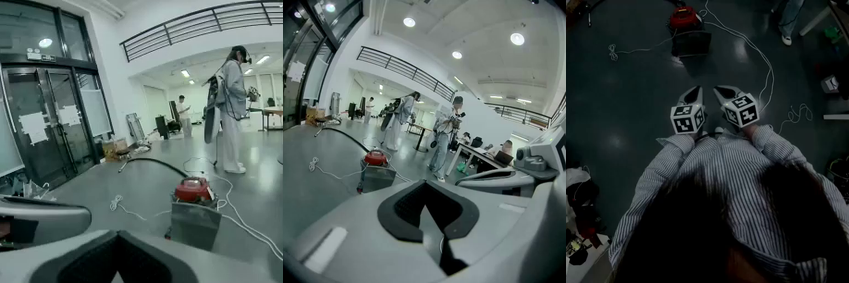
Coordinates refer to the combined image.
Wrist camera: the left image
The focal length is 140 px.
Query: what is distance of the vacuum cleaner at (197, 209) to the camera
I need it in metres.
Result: about 0.680 metres
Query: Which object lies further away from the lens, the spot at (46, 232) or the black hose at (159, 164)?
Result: the black hose at (159, 164)
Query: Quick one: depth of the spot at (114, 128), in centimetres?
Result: about 397.6 centimetres
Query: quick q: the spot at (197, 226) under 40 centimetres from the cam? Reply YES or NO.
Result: NO
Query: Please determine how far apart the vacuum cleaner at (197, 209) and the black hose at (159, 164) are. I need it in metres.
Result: about 1.879 metres
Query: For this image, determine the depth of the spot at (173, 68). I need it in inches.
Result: about 188.3 inches
